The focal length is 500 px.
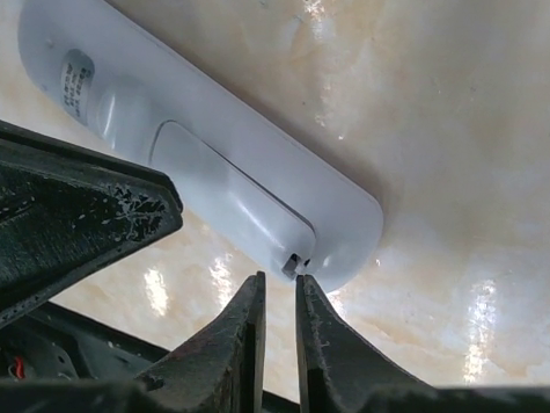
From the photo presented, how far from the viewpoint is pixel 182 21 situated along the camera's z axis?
6.31 inches

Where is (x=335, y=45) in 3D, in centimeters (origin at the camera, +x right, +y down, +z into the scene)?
(1.7, -4.4, 13.8)

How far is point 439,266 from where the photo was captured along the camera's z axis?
0.156m

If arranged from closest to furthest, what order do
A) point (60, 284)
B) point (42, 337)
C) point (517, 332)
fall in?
point (60, 284) → point (517, 332) → point (42, 337)

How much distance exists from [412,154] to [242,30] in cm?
6.2

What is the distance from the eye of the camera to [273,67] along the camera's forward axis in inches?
5.95

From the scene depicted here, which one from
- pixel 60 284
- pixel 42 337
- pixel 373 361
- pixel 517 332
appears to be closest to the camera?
pixel 373 361

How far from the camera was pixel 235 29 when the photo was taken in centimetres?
15.1

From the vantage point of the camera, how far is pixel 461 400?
33mm

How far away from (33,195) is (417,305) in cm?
12.1

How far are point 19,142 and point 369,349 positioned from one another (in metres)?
0.098

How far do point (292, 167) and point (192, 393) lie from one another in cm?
9.0

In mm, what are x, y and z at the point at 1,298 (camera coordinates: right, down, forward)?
(-67, 23, 125)

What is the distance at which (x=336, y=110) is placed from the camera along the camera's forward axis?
0.483 ft

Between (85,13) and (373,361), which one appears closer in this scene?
(373,361)

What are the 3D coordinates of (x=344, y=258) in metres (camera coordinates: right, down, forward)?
(0.021, 0.016, 0.151)

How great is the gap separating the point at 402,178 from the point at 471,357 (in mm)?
69

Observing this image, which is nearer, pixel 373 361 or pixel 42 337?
pixel 373 361

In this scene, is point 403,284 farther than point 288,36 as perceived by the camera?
Yes

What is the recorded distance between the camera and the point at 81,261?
13.0 cm

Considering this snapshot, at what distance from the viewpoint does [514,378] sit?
16.2 cm

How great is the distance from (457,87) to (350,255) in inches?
2.24

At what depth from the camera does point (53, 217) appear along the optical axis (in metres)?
0.125
